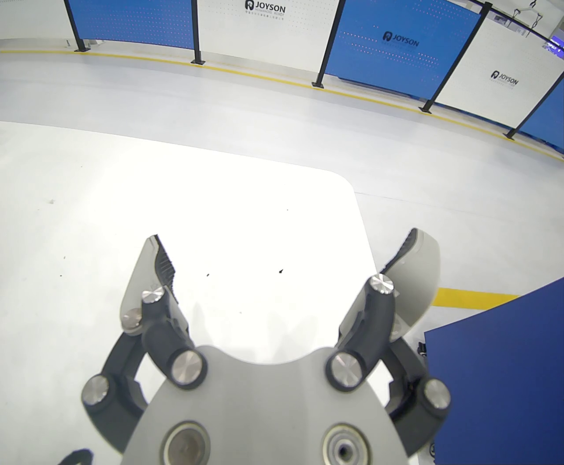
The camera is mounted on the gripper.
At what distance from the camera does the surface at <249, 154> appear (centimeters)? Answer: approximately 151.0 cm
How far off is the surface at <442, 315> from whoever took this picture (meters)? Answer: approximately 1.013 m
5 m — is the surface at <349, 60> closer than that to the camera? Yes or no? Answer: yes
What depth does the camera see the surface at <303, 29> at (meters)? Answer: approximately 2.083 m
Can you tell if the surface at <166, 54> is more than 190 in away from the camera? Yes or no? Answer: no
